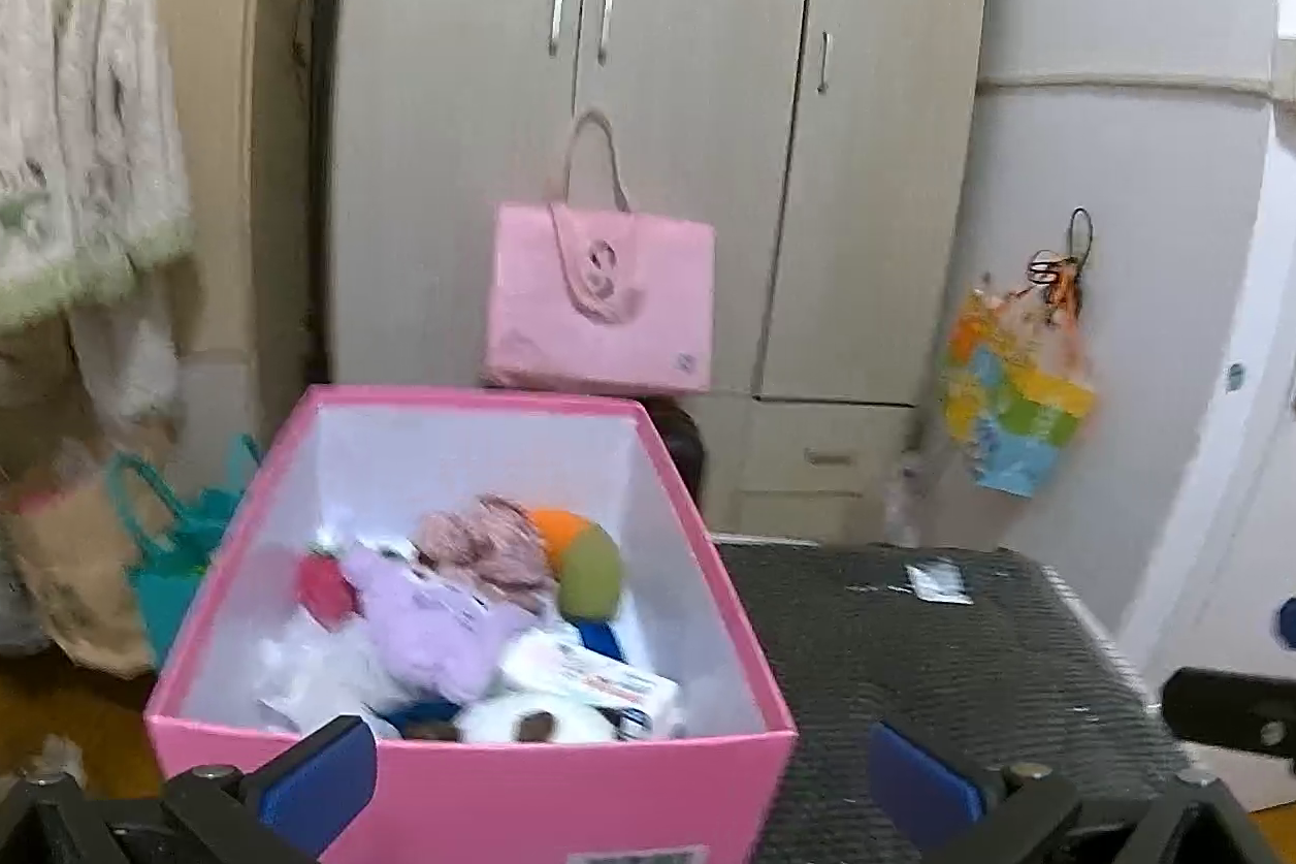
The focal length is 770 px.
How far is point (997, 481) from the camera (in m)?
1.015
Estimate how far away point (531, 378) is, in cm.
107.1
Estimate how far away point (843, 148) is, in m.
1.117
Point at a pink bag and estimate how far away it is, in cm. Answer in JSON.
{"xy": [594, 299], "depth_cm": 106.0}
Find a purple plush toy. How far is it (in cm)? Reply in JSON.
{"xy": [440, 635], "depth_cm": 32.1}
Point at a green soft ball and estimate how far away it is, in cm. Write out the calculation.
Position in the image: (589, 579)
Opposite edges: (589, 619), (593, 524)
Size in pixels = sqrt((593 - 589)**2 + (619 - 524)**2) = 95 px
True size ~ 5.7 cm
Distance from the camera = focal length * true size / size in pixels = 770 * 5.7 / 95 = 46.2 cm
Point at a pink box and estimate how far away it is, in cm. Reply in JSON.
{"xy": [468, 835], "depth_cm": 23.6}
